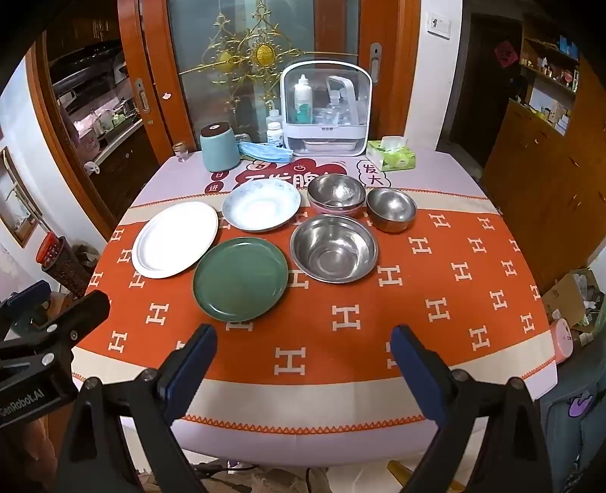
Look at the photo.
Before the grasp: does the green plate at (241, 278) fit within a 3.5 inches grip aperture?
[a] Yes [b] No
b
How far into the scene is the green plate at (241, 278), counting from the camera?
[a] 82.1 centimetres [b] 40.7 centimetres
b
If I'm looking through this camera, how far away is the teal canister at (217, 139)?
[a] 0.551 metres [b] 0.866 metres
a
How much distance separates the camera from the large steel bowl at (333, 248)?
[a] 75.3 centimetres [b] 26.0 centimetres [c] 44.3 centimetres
c
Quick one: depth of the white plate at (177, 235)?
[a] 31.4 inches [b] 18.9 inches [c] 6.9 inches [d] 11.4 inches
b
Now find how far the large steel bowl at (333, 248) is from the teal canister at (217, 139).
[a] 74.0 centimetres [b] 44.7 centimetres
b
